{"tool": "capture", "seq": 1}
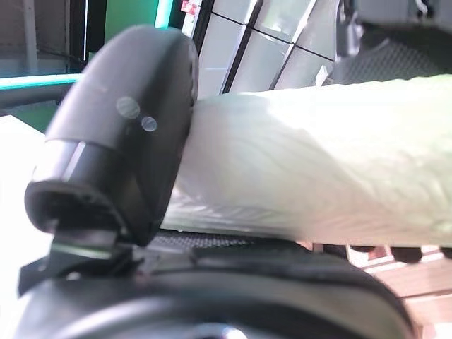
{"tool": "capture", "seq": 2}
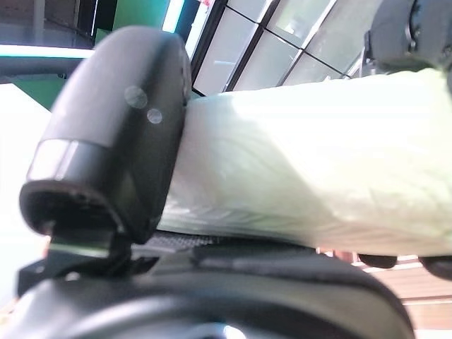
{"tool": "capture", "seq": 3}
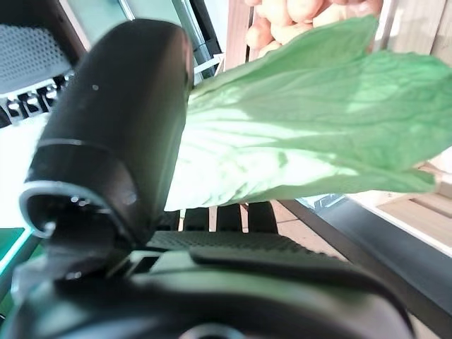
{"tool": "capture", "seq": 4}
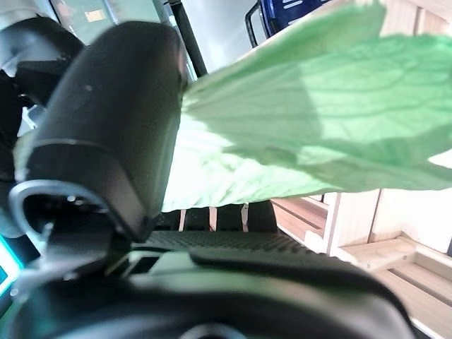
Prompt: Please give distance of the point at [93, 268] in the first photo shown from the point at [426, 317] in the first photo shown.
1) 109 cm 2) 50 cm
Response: 2) 50 cm

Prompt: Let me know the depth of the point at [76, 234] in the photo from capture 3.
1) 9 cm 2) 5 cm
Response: 2) 5 cm

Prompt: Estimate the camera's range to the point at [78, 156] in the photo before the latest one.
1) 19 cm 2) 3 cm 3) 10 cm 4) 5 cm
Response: 4) 5 cm

